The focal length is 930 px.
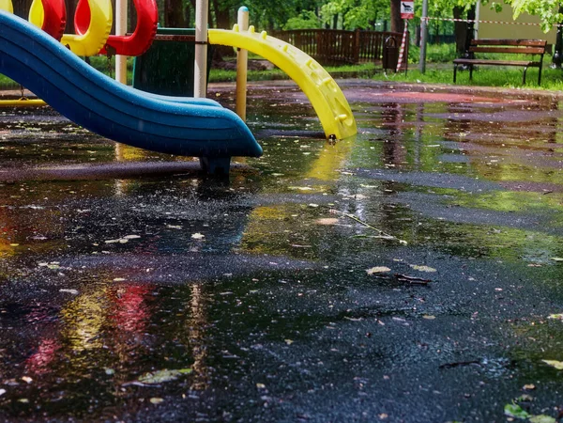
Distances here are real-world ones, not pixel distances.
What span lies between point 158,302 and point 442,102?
14.1 metres

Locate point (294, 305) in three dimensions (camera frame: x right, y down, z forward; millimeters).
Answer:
(56, 412, 4086)

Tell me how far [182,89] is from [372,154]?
3.60 m

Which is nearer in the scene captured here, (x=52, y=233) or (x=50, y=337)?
(x=50, y=337)

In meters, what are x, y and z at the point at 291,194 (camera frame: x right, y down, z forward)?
(0.08, -0.13, 7.11)

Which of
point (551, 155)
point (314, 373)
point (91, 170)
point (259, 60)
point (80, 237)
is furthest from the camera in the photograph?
point (259, 60)

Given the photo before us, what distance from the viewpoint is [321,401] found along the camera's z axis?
9.82 ft

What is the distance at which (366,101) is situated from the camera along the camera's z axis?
17.7 metres

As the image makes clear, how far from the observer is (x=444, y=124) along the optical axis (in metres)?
13.2

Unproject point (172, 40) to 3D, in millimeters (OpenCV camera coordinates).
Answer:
(-1284, -2001, 10875)

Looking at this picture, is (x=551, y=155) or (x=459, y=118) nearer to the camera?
(x=551, y=155)

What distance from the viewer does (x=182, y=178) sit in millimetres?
7801

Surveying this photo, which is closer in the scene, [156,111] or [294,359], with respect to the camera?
[294,359]

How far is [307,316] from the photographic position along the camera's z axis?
155 inches

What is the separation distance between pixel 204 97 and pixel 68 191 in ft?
9.03

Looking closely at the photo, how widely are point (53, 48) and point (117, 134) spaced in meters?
0.84

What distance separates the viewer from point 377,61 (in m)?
34.9

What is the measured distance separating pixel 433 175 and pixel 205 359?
522 centimetres

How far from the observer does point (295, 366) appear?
3.32m

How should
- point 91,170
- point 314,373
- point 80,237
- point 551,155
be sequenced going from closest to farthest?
1. point 314,373
2. point 80,237
3. point 91,170
4. point 551,155

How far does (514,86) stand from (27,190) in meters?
17.4

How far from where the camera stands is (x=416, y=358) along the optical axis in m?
3.44

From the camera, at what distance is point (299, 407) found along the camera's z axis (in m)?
2.94
